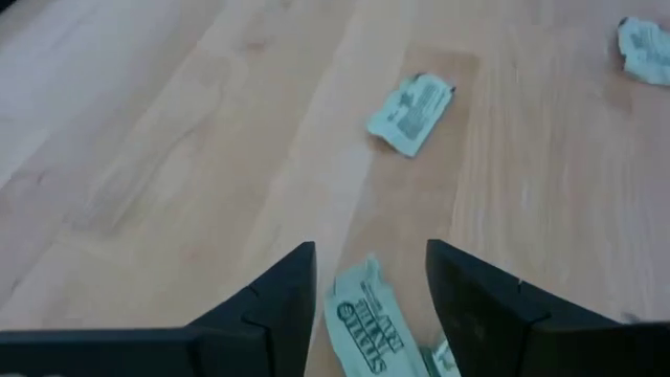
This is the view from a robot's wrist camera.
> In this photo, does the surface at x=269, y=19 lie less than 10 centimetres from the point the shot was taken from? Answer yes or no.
no
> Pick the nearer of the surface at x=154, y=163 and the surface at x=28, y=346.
surface at x=28, y=346
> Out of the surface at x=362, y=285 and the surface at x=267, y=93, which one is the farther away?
surface at x=267, y=93
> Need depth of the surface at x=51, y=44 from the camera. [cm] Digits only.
24.0
